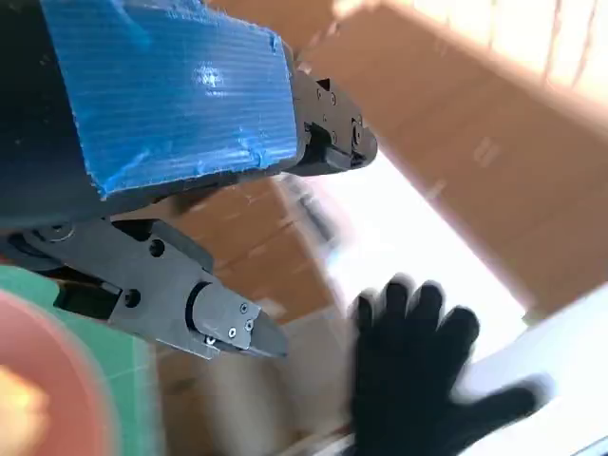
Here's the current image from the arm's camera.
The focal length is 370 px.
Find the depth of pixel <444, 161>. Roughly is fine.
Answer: From the lens, pixel <444, 161> is about 7 feet away.
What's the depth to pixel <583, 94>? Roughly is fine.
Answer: The camera is separated from pixel <583, 94> by 6 feet.
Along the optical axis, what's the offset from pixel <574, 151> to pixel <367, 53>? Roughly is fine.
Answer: The depth of pixel <367, 53> exceeds that of pixel <574, 151> by 3 feet.
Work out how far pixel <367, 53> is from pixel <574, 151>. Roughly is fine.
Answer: Pixel <367, 53> and pixel <574, 151> sit about 5 feet from each other.
